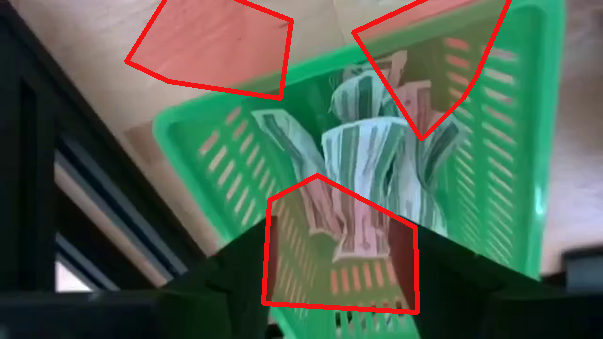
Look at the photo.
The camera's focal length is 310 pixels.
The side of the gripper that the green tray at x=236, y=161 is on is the left.
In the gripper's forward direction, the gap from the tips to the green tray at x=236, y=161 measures 23mm.
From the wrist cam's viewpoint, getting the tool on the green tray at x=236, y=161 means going up.
